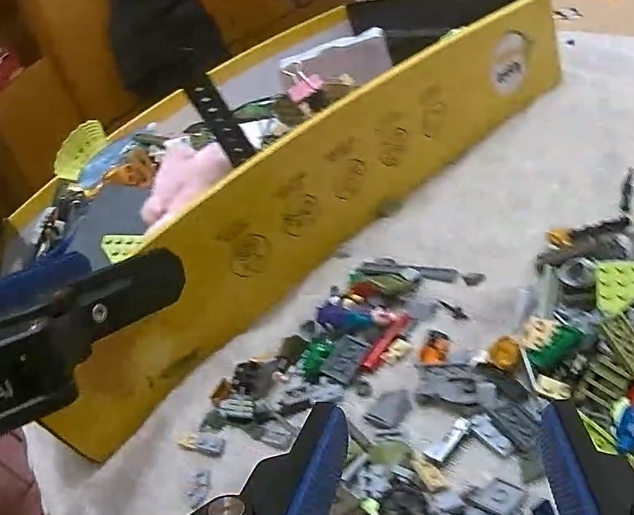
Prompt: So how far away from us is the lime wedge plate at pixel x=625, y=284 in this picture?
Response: about 7.6 in

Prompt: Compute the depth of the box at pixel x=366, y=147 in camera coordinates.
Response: about 12.2 in

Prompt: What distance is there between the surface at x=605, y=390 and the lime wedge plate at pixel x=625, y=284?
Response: about 2.3 in

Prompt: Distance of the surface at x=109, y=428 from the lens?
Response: about 10.7 in

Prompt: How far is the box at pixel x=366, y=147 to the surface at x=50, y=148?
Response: about 76.4 in

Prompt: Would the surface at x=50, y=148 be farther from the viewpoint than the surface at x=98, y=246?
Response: yep

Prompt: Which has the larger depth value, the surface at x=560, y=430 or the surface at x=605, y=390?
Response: the surface at x=605, y=390

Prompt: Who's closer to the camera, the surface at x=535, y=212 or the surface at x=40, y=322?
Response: the surface at x=40, y=322

